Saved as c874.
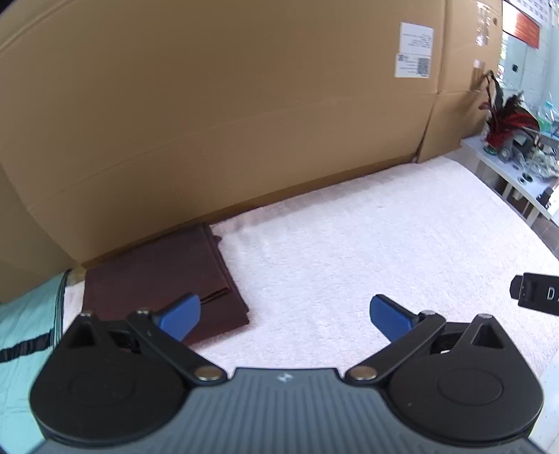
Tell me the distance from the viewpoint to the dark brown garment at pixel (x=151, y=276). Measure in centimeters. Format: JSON {"result_cm": 30.6}
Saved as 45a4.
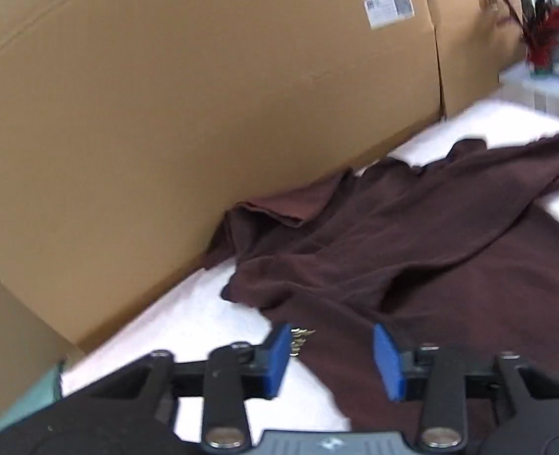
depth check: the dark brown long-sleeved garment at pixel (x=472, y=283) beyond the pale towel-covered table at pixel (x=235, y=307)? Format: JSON {"result": false}
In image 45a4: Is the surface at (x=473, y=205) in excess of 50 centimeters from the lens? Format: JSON {"result": false}
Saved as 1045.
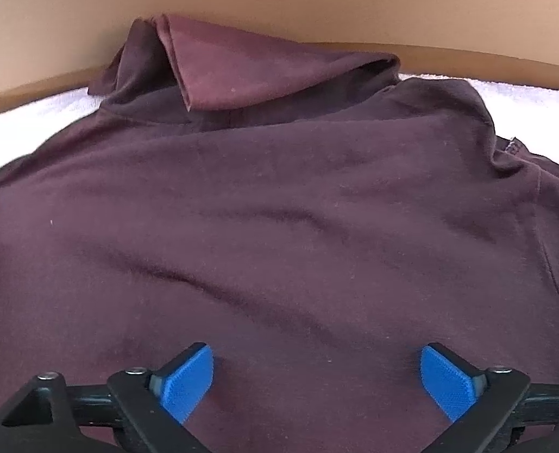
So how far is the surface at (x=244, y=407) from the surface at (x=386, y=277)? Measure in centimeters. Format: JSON {"result_cm": 7.7}
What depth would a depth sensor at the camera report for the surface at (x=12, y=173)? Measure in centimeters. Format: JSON {"result_cm": 24.1}
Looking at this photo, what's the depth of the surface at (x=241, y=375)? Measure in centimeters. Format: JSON {"result_cm": 15.0}
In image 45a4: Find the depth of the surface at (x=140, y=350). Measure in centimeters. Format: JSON {"result_cm": 40.7}
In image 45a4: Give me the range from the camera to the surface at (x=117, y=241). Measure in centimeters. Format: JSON {"result_cm": 41.0}
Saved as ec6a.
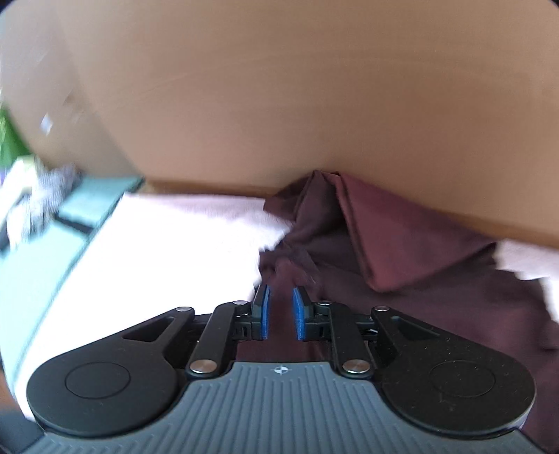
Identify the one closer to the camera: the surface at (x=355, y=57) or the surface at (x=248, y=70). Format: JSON {"result": "surface at (x=355, y=57)"}
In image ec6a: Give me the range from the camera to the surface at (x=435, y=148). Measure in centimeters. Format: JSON {"result_cm": 17.6}
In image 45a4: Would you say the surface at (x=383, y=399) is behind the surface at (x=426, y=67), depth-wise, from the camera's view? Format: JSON {"result": false}
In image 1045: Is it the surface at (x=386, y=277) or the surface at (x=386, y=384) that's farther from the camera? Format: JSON {"result": "surface at (x=386, y=277)"}
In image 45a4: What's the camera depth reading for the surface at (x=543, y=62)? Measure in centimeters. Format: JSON {"result_cm": 48.1}
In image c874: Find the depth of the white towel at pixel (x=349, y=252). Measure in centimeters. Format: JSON {"result_cm": 34.5}
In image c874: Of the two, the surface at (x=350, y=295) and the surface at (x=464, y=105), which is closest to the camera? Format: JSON {"result": "surface at (x=350, y=295)"}
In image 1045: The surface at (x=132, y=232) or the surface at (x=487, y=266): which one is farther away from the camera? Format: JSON {"result": "surface at (x=132, y=232)"}
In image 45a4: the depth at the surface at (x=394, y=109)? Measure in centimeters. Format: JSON {"result_cm": 48.7}
